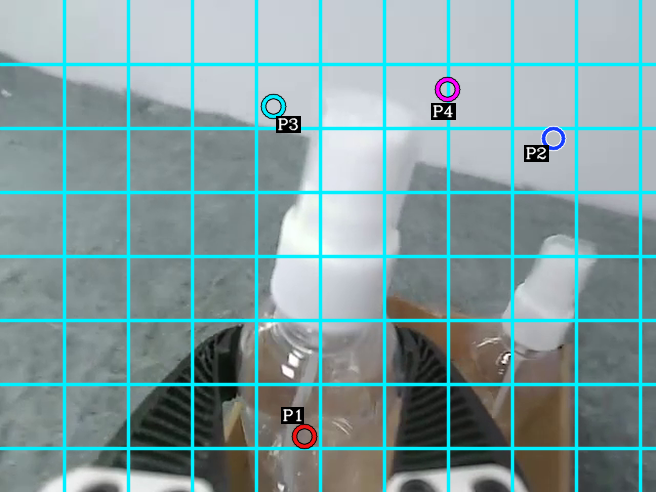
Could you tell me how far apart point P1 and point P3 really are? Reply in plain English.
Just about 533 mm.

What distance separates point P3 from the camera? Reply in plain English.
Roughly 592 mm.

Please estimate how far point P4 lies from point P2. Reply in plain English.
Around 127 mm.

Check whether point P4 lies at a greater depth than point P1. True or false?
true

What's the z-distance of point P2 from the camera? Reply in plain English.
Roughly 503 mm from the viewpoint.

